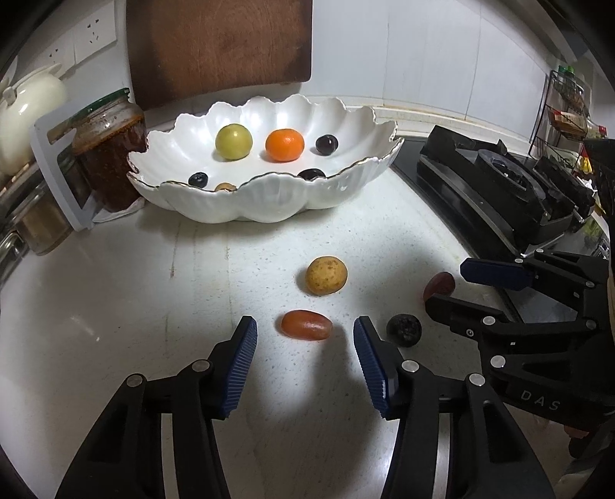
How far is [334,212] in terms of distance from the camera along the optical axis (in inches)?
8.47

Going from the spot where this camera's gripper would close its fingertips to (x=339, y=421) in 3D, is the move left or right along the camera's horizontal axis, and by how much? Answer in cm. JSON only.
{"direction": "right", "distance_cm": 1.9}

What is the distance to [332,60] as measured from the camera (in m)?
0.28

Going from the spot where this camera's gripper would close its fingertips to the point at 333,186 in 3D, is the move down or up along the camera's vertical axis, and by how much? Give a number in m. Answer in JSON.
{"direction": "up", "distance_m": 0.083}

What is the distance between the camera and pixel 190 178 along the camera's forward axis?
223 millimetres

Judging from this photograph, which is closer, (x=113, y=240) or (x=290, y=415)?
(x=290, y=415)

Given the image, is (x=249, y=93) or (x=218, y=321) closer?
(x=218, y=321)

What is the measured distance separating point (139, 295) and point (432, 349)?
218mm

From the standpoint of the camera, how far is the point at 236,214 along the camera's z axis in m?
0.15

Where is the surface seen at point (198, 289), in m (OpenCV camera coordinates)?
(-0.078, 0.021, 0.160)

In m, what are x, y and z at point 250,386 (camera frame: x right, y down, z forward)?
(-0.030, 0.071, 0.117)

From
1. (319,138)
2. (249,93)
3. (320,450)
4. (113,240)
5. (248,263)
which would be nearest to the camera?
(320,450)

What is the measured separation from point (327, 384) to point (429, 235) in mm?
159

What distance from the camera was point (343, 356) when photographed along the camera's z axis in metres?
0.13

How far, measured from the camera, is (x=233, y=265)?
17.5 centimetres

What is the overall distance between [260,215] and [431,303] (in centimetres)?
12.4

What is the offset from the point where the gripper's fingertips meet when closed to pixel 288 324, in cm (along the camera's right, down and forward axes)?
(-0.9, 0.1, 0.1)

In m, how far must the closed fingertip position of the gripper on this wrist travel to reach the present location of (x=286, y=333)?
0.01

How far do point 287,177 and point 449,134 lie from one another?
264mm

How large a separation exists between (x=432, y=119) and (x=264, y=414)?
55.7 cm

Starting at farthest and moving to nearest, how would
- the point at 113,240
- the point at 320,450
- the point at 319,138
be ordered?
the point at 319,138
the point at 113,240
the point at 320,450

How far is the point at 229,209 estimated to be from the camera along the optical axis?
144 millimetres

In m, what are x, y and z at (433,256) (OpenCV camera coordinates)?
(0.110, -0.004, 0.179)

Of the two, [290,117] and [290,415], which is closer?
[290,415]

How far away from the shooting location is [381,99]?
0.35 m

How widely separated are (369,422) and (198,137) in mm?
353

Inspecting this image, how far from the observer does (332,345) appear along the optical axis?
0.13 m
